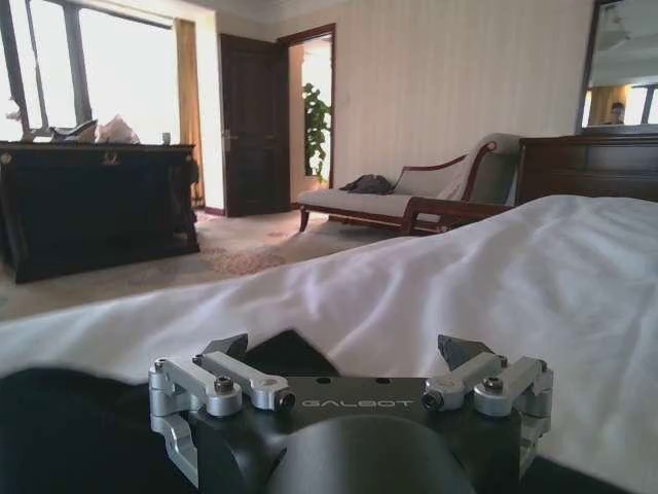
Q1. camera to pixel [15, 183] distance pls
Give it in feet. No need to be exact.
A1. 8 feet

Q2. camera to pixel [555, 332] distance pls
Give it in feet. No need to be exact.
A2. 1 foot

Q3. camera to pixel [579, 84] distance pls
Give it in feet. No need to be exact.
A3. 9 feet

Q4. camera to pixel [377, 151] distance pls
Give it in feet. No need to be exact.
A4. 13 feet

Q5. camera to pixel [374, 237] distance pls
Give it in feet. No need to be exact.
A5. 12 feet

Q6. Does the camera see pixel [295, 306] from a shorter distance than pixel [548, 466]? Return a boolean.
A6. False

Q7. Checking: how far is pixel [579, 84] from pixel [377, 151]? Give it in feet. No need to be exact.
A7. 6 feet

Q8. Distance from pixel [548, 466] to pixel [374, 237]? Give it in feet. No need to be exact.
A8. 12 feet

